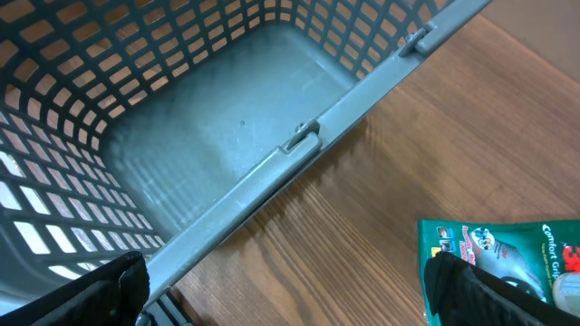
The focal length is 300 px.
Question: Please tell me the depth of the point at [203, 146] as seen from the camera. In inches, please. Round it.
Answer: Approximately 17 inches.

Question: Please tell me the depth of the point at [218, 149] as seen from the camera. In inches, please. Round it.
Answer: Approximately 17 inches.

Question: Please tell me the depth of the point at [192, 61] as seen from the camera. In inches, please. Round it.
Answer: Approximately 17 inches.

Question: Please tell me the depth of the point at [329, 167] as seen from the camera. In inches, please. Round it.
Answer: Approximately 18 inches.

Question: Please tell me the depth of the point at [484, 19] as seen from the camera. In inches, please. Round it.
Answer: Approximately 23 inches.

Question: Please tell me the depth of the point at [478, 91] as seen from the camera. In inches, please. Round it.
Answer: Approximately 21 inches.

